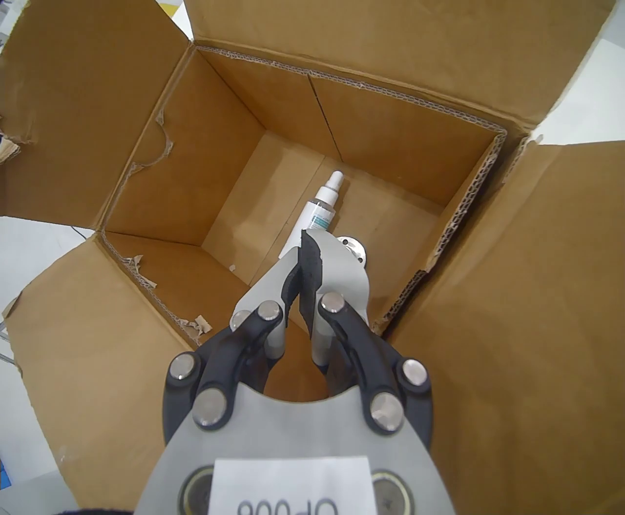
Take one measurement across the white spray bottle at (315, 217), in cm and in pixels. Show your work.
Real span ≈ 3.7 cm
Opposite edges: (302, 210), (328, 224)
Span in pixels = √((328 - 302)² + (224 - 210)²) = 30 px
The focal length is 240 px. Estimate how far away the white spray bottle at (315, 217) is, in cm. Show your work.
Distance from the camera = focal length × real span / span in pixels = 240 × 3.7 / 30 = 29.6 cm
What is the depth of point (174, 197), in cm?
29.5
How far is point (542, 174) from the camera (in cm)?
10.0
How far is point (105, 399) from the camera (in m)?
0.159
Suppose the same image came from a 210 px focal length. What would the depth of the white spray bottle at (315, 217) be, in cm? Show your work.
Distance from the camera = focal length × real span / span in pixels = 210 × 3.7 / 30 = 25.9 cm
